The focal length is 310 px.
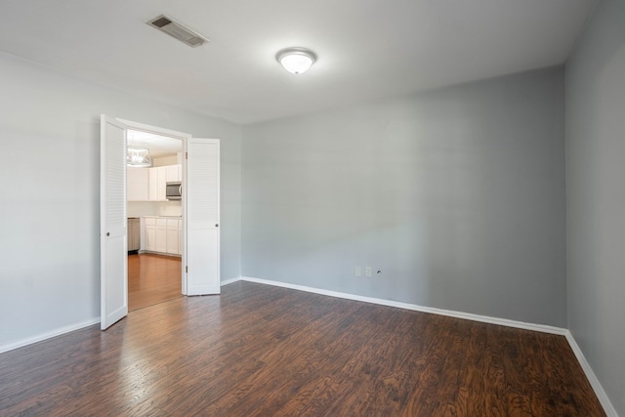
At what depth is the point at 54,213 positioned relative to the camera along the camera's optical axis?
2977 millimetres

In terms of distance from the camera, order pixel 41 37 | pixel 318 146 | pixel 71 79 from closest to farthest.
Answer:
pixel 41 37 < pixel 71 79 < pixel 318 146

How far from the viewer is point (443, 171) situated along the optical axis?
3490 mm

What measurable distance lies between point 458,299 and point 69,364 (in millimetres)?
3693

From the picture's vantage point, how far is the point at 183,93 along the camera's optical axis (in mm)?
3617

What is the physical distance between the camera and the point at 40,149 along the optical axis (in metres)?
2.88

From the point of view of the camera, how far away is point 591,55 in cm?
219

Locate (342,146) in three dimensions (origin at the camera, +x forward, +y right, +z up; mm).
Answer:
(4207, 408, 842)

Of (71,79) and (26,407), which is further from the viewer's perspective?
(71,79)

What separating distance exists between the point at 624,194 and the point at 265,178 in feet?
13.4

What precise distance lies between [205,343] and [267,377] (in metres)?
0.84

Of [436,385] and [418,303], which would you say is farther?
[418,303]

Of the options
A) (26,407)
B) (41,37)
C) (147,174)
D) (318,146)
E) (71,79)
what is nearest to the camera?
(26,407)

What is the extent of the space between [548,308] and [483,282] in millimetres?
579

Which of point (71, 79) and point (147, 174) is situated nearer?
point (71, 79)

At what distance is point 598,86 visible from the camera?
6.82ft

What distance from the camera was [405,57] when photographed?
9.04ft

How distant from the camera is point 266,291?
4.48 meters

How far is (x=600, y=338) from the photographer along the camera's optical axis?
205cm

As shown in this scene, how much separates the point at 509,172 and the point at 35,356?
4.66 meters

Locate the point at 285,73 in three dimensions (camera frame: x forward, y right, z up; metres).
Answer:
(3.09, -0.27, 1.36)

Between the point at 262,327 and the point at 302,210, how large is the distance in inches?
73.3

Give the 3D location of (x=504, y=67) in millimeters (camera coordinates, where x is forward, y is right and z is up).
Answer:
(2979, 1859, 1363)
